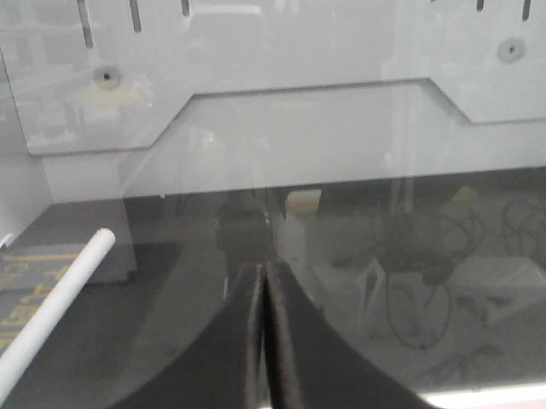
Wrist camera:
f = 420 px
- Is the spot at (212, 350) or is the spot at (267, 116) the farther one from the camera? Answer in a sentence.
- Of the spot at (212, 350) and the spot at (267, 116), the more distant from the viewpoint is the spot at (267, 116).
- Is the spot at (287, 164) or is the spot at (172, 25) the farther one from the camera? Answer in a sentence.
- Of the spot at (287, 164) and the spot at (172, 25), the more distant from the viewpoint is the spot at (287, 164).
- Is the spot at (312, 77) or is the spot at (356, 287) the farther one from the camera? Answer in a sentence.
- Of the spot at (312, 77) and the spot at (356, 287), the more distant from the viewpoint is the spot at (312, 77).
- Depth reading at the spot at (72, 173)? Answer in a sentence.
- The spot at (72, 173) has a depth from the camera of 96 cm.
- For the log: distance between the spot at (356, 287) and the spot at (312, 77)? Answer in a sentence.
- The Euclidean distance from the spot at (356, 287) to the spot at (312, 77) measures 47 cm.
